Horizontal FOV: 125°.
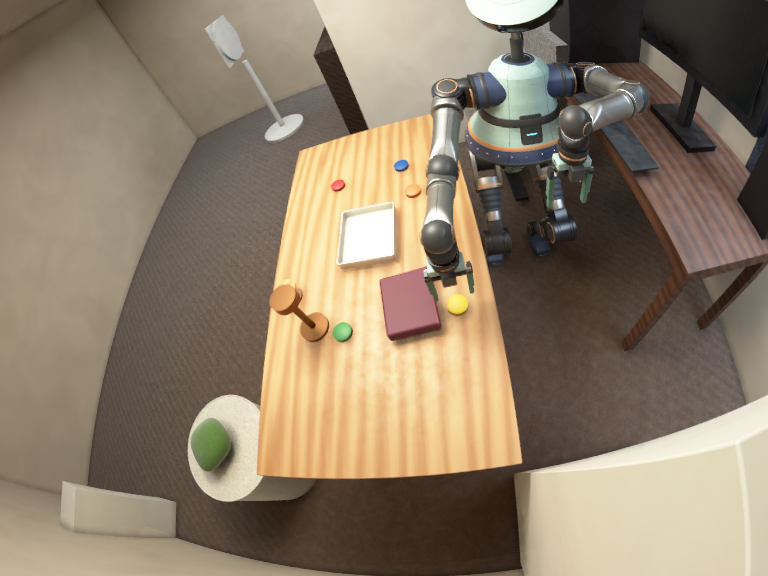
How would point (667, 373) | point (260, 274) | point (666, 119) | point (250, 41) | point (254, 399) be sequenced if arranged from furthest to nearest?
point (250, 41) → point (260, 274) → point (254, 399) → point (667, 373) → point (666, 119)

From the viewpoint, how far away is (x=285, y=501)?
145.2cm

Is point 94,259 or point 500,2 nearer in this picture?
point 500,2

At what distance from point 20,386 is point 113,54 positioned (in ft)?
11.347

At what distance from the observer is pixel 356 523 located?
4.338 ft

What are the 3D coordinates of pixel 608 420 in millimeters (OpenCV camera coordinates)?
(964, 569, 1228)

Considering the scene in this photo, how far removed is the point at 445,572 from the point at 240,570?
0.875 m

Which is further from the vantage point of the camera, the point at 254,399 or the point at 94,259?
the point at 94,259

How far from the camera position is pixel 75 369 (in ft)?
6.639

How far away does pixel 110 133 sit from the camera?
2581mm

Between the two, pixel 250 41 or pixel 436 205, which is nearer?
pixel 436 205

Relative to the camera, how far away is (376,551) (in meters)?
1.232

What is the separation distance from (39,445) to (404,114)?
11.718 ft

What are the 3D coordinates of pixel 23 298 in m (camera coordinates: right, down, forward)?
(-2.689, 0.078, 1.643)

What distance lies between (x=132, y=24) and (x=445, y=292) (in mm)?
4496

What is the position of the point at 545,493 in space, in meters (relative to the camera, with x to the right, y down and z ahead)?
(0.276, 0.351, 0.487)

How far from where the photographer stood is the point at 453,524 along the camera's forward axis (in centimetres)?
121.7

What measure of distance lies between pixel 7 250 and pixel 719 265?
12.678 feet

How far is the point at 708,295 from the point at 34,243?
4.477m

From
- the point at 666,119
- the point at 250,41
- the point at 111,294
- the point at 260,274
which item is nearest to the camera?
the point at 666,119

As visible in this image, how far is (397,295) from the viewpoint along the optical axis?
3.064 ft

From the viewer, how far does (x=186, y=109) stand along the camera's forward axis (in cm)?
360.5

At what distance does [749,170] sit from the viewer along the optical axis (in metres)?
0.790
